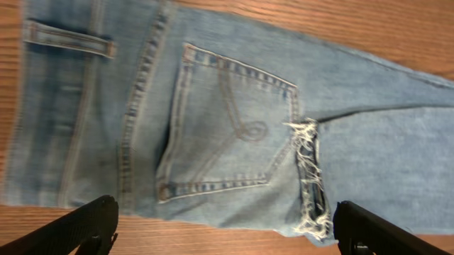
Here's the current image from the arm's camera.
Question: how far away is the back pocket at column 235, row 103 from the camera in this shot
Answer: Approximately 24.2 centimetres

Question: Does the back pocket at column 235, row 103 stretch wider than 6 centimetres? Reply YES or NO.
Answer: YES

